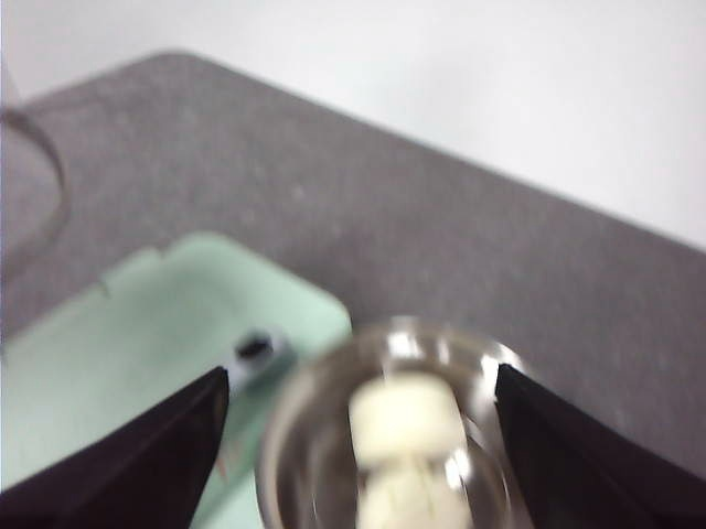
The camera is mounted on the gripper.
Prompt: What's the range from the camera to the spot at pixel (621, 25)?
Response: 48.9 cm

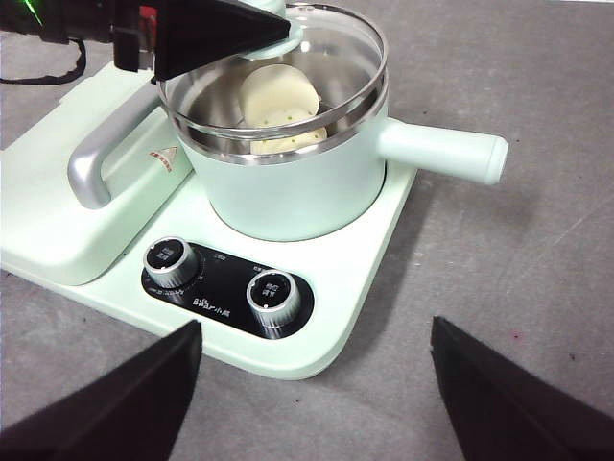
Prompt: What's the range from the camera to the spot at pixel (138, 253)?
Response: 33.6 cm

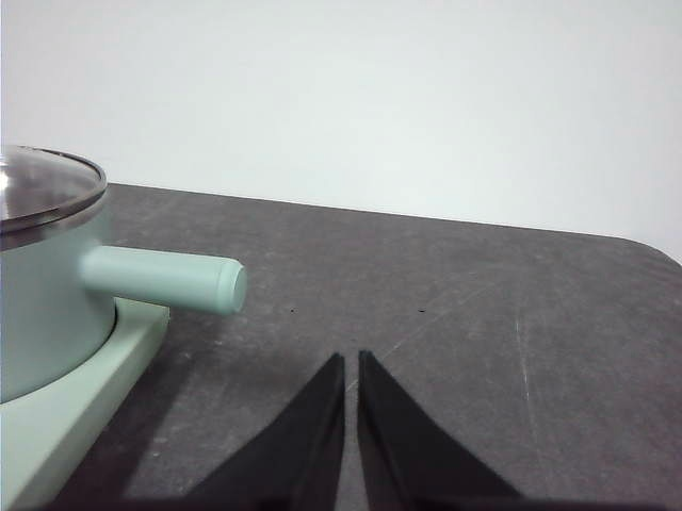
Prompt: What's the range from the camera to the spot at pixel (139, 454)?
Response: 28.5 cm

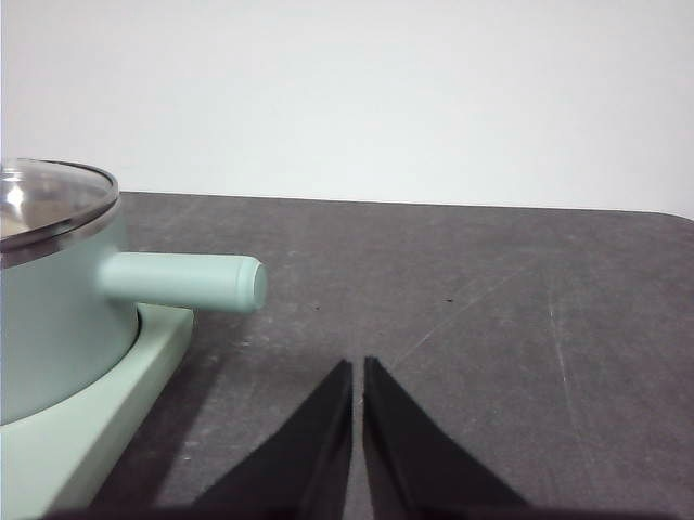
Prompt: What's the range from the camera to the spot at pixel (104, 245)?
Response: 25.8 cm

